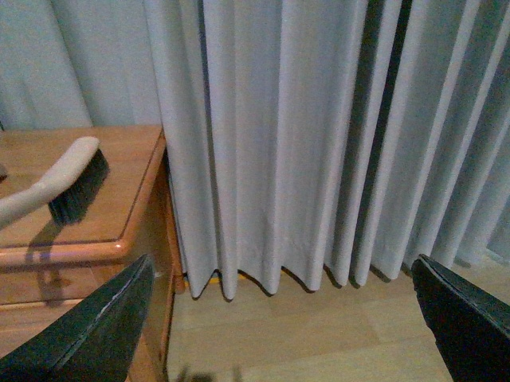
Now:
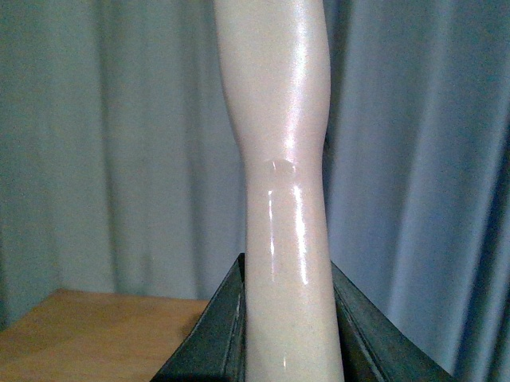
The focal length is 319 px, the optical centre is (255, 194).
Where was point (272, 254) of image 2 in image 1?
moved
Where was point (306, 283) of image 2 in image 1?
moved
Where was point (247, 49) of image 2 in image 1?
out of view
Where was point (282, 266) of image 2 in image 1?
moved
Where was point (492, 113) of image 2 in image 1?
out of view
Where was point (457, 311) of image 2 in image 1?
[437, 123]
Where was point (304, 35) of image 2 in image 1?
out of view
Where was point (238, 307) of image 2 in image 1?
on the gripper
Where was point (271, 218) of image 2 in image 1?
moved
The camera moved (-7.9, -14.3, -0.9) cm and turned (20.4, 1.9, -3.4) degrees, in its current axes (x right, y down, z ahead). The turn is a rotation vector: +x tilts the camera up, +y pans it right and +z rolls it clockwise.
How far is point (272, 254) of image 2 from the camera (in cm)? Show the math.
Same point in image 1: it moved, so can't triangulate
Depth ≈ 8.1 cm
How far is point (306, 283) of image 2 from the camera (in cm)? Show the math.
Same point in image 1: it moved, so can't triangulate
Depth ≈ 7.8 cm
